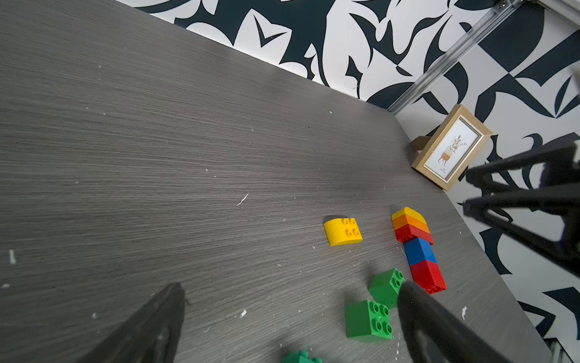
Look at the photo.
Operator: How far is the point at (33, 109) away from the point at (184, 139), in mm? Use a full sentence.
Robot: As the crow flies, the point at (33, 109) to the point at (184, 139) is 135 mm.
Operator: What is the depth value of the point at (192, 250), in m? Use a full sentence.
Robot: The distance between the lens and the point at (192, 250) is 0.224 m.
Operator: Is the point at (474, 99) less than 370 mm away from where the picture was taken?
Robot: No.
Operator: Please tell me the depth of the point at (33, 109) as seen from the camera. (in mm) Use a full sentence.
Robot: From where the picture was taken, the point at (33, 109) is about 209 mm away.
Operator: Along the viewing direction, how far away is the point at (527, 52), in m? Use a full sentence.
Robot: The range from the camera to the point at (527, 52) is 0.641 m.
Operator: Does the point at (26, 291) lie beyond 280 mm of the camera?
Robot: No.
